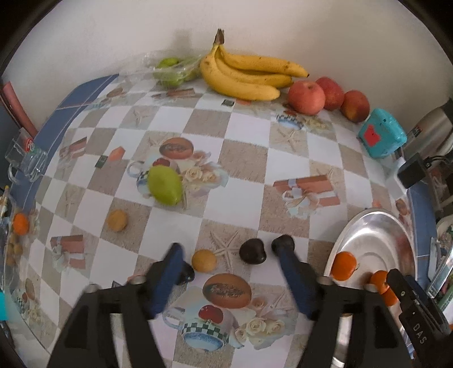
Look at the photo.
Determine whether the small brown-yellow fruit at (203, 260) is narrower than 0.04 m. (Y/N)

Y

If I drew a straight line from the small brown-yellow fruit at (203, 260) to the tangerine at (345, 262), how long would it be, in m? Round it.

0.16 m

